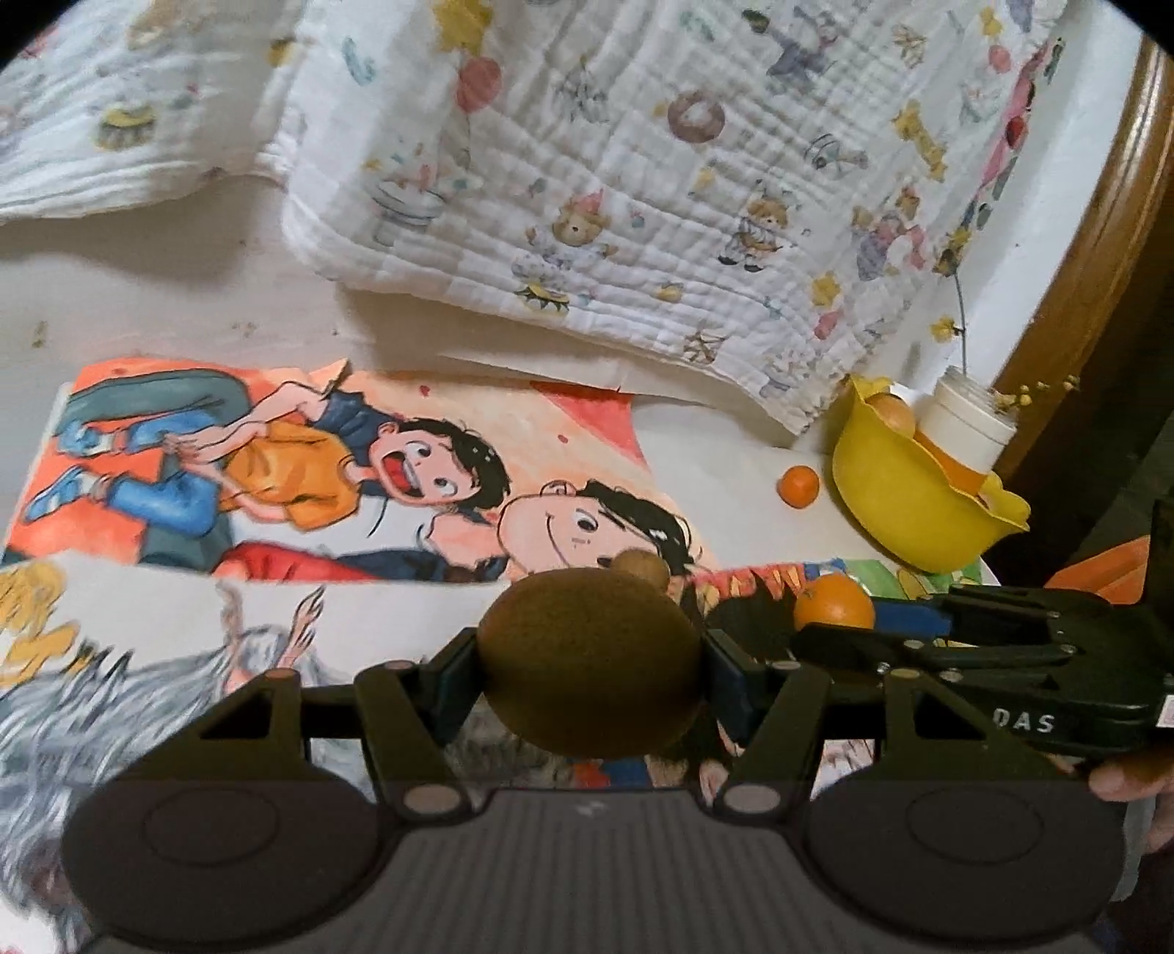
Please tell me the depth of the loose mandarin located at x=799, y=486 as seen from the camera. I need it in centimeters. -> I'd estimate 41.5 centimeters.
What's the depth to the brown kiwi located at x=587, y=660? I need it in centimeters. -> Roughly 13.1 centimeters.
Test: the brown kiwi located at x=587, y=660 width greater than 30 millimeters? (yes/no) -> yes
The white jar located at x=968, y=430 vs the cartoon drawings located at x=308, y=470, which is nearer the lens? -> The cartoon drawings is nearer the lens.
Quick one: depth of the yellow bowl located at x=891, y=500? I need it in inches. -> Maybe 15.7 inches.
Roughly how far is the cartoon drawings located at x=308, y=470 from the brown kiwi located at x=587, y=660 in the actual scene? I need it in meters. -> My estimate is 0.193 meters.
